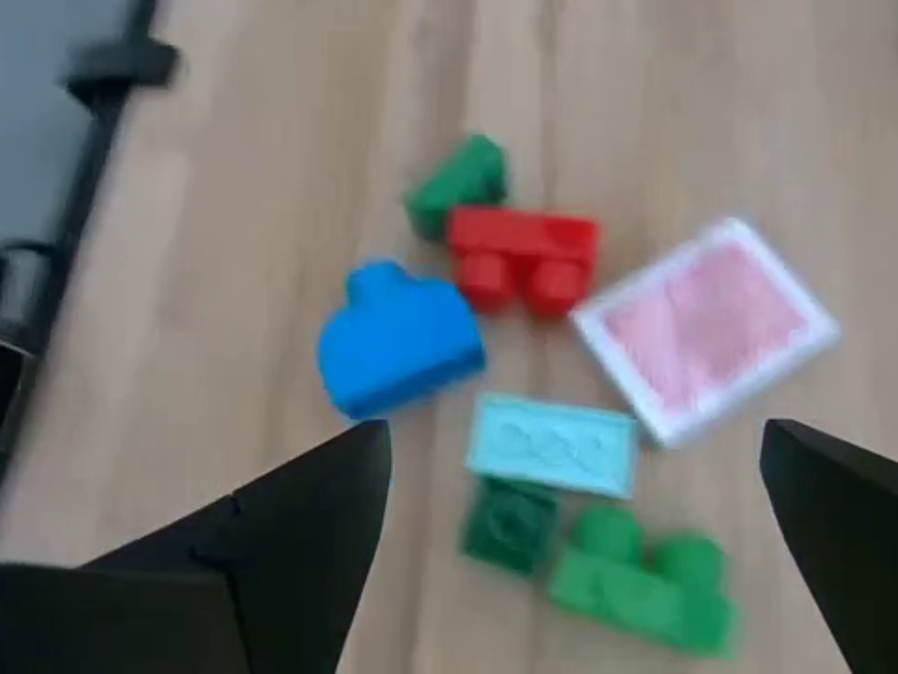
Q1. Which one, the blue block located at [399, 345] or the patterned playing card located at [706, 328], is not the rightmost of the two?
A1. the blue block

Q2. A box must be placed so both the red block located at [519, 253] and the patterned playing card located at [706, 328] are to its left in the image. Which one should it sit just beside, the patterned playing card located at [706, 328] or the red block located at [519, 253]?
A2. the patterned playing card

